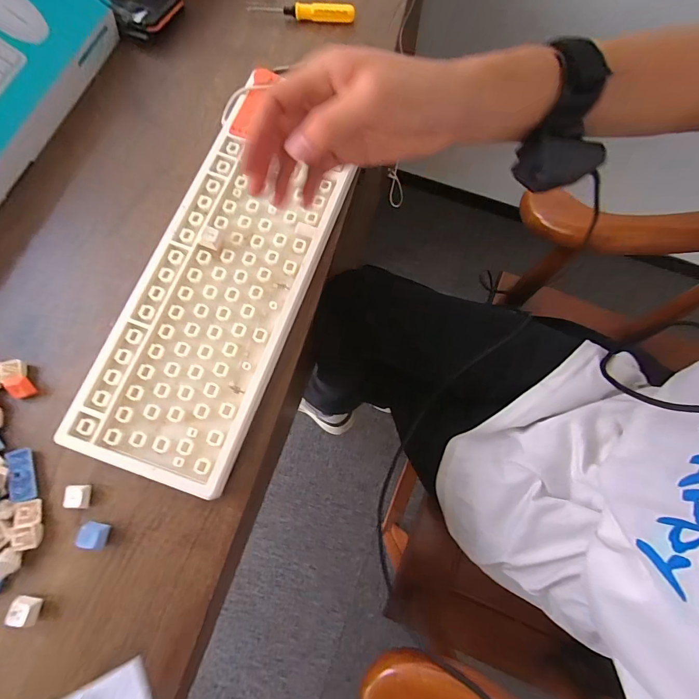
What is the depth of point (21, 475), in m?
0.309
